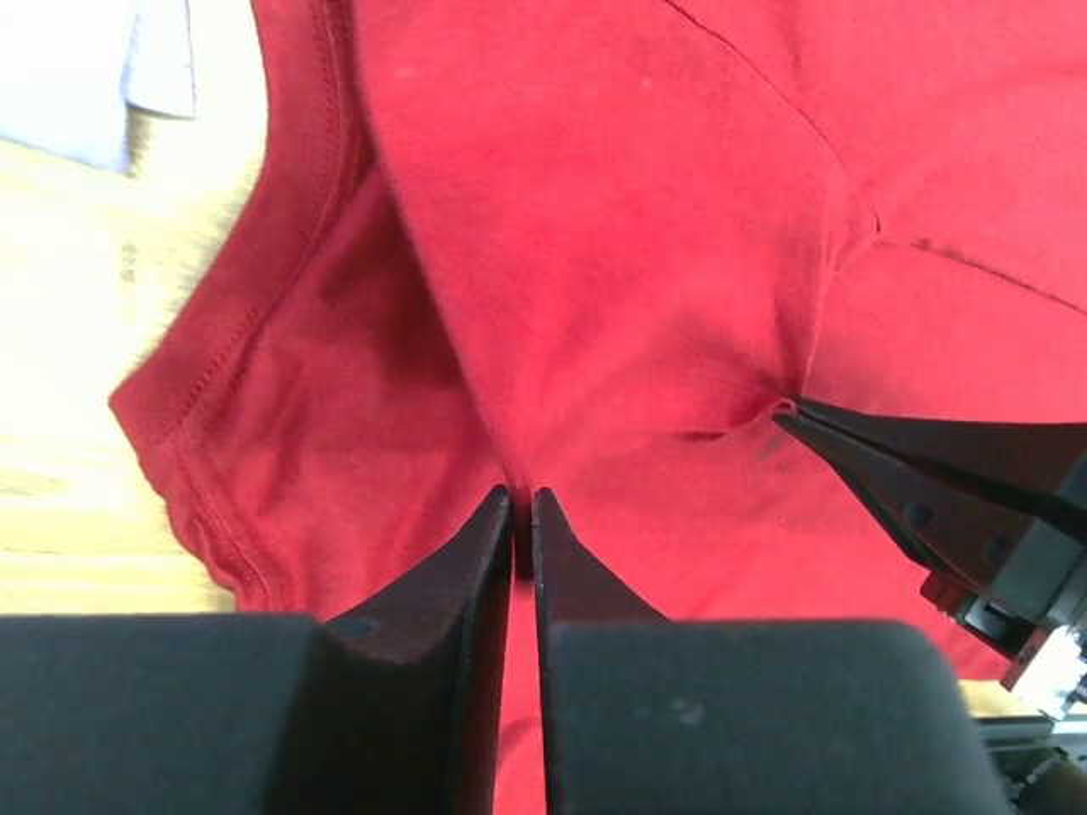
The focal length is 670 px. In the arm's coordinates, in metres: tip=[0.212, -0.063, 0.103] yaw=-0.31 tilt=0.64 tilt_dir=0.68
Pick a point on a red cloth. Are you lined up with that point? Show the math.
Red cloth: pixel (549, 241)
Going straight down, the gripper lands at: (437, 394)
Offset right in the picture ≈ 0.037 m
Offset up in the picture ≈ 0.049 m
Picture right, in the arm's axes = (cos(yaw), sin(yaw)) = (cos(-0.31), sin(-0.31)) = (0.952, -0.305)
Picture up, in the arm's axes = (-sin(yaw), cos(yaw)) = (0.305, 0.952)
Move = offset right × picture right + offset up × picture up = 0.037 × (0.952, -0.305) + 0.049 × (0.305, 0.952) = (0.050, 0.035) m
Target = tip + move = (0.212, -0.063) + (0.050, 0.035) = (0.262, -0.028) m
Distance to move = √(0.050² + 0.035²) = 0.061 m
Lined up (within 0.02 m)? 0.061 ≥ 0.02, so no
